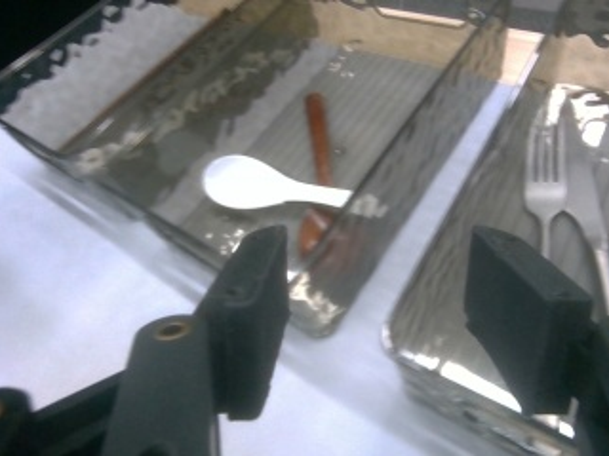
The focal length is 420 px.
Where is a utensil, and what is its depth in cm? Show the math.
Pixel: (583, 206)
Endpoints: (569, 214), (598, 207)
Size in pixels = sqrt((598 - 569)**2 + (214 - 207)**2) = 30 px
Actual size ~ 1.8 cm
Distance from the camera = focal length * actual size / size in pixels = 420 * 1.8 / 30 = 25.2 cm
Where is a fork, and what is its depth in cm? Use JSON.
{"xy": [547, 183], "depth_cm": 26.6}
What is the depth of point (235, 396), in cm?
7.2
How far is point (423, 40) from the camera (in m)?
0.349
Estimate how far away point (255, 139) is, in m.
0.341
